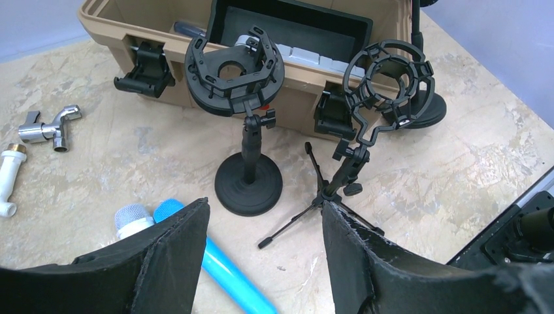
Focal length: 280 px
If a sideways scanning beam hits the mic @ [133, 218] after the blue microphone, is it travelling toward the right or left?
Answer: Left.
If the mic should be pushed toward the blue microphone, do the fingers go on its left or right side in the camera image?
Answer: Left.
